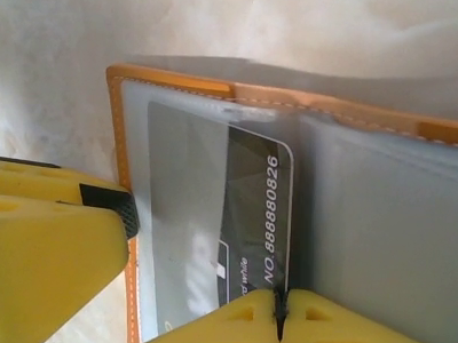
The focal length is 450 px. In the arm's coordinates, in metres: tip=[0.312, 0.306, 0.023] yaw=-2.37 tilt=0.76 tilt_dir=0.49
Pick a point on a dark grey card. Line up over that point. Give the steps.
Dark grey card: at (255, 221)
Where the gripper would land: (306, 298)
Gap right in the image ≈ -0.013 m
Gap up in the image ≈ 0.015 m
Image right, in the arm's axes = (cos(yaw), sin(yaw)) = (cos(-2.37), sin(-2.37)) = (-0.717, -0.697)
Image up, in the arm's axes = (-sin(yaw), cos(yaw)) = (0.697, -0.717)
Move = gap right · image right + gap up · image up = -0.013 · (-0.717, -0.697) + 0.015 · (0.697, -0.717) = (0.020, -0.002) m
New position = tip + move = (0.312, 0.306) + (0.020, -0.002) = (0.332, 0.304) m
Length of the move = √(0.020² + (-0.002)²) = 0.02010 m
Lined up before the move (within 0.02 m)? 0.02010 ≥ 0.02, so no
